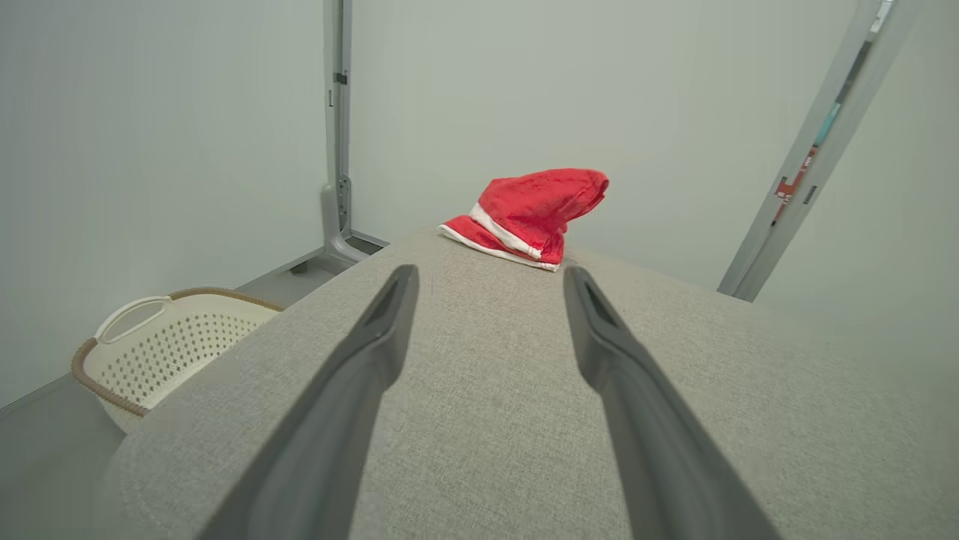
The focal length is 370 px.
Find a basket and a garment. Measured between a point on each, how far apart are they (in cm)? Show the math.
Basket: at (160, 341), depth ≈ 60.1 cm
Garment: at (528, 214), depth ≈ 44.4 cm
Difference in the image plane ≈ 63.2 cm
Depth difference = 60.1 - 44.4 = 15.7 cm
Distance = √(difference in the image plane² + depth difference²) = √(63.2² + 15.7²) = 65.1 cm
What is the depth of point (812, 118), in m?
0.60
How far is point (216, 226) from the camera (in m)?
0.68
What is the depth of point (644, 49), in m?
0.66
